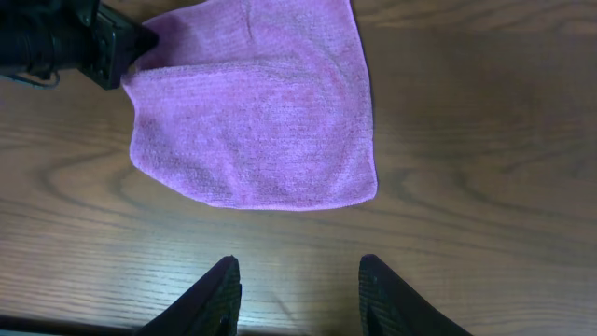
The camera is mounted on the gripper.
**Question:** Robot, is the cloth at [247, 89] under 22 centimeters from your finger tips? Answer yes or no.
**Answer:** No.

